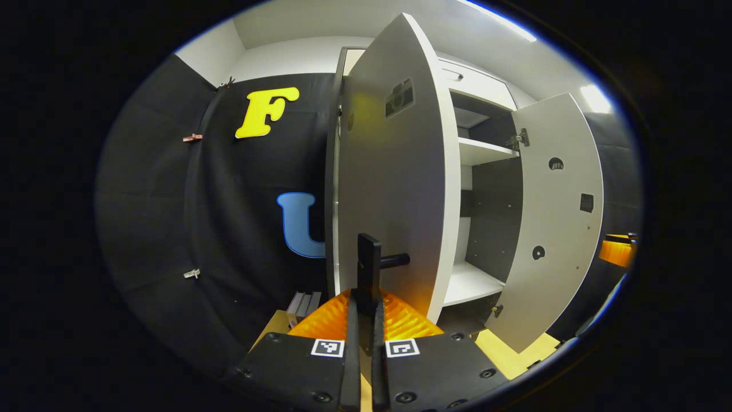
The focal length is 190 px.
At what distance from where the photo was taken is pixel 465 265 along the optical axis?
0.589 metres

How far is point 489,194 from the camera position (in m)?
0.510

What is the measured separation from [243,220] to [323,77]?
2.819ft

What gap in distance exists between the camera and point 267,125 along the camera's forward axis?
647mm

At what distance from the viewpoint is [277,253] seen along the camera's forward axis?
70.8cm

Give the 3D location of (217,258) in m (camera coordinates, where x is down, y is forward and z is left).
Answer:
(0.279, 0.673, 0.749)

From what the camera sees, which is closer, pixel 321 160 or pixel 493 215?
pixel 493 215

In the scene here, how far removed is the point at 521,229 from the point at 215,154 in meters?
1.230

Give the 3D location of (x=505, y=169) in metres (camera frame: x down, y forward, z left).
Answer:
(-0.138, 0.414, -0.419)

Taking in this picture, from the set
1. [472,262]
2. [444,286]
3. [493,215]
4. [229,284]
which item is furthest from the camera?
[229,284]

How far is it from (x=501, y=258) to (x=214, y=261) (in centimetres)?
122.5

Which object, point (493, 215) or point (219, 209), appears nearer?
point (493, 215)

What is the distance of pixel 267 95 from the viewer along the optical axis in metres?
0.628

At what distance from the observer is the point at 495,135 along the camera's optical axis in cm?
42.9

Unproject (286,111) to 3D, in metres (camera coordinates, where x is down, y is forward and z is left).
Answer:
(-0.502, 0.659, 0.353)

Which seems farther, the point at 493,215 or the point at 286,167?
the point at 286,167

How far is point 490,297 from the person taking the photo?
379mm

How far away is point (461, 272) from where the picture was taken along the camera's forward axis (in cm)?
52.9

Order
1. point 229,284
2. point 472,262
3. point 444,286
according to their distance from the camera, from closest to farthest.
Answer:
point 444,286
point 472,262
point 229,284

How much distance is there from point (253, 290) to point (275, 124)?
909mm

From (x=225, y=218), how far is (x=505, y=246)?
109.4 cm

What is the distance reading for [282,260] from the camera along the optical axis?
71.0 cm

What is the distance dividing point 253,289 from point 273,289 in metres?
0.124
